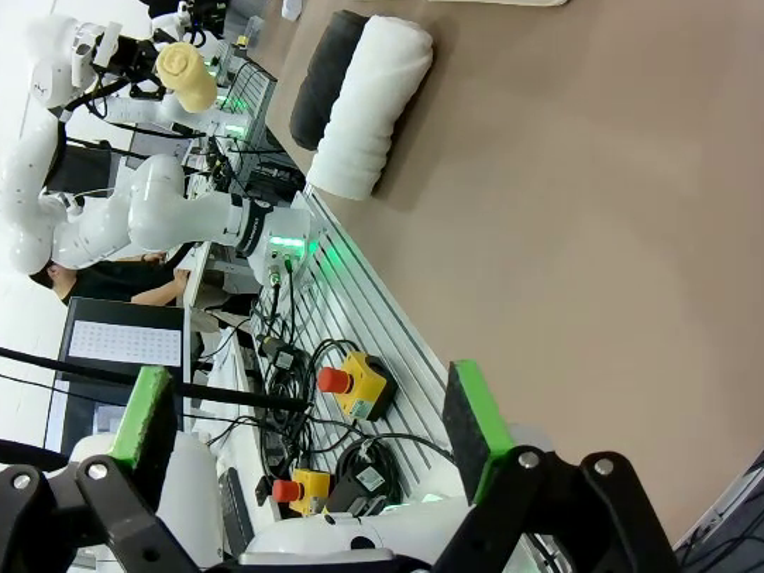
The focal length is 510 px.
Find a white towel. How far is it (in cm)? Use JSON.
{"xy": [392, 57], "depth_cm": 51.7}
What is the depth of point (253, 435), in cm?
111.1
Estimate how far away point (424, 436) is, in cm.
62.8
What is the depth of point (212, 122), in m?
2.437
